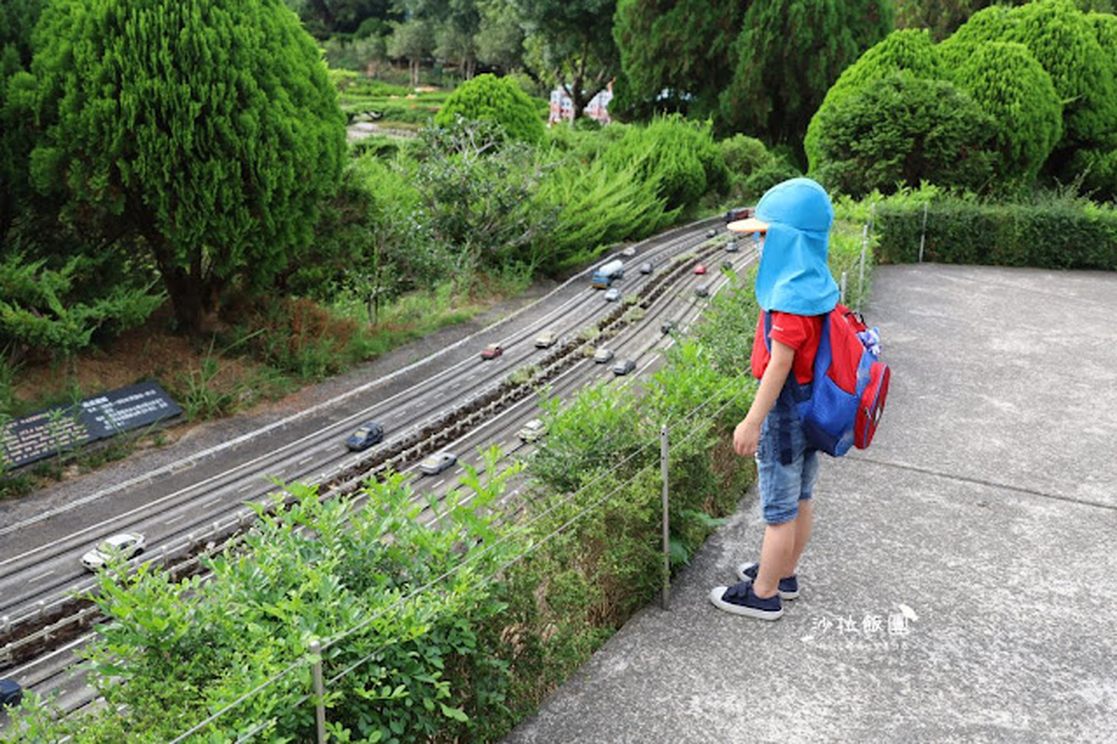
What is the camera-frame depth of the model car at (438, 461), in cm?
899.2
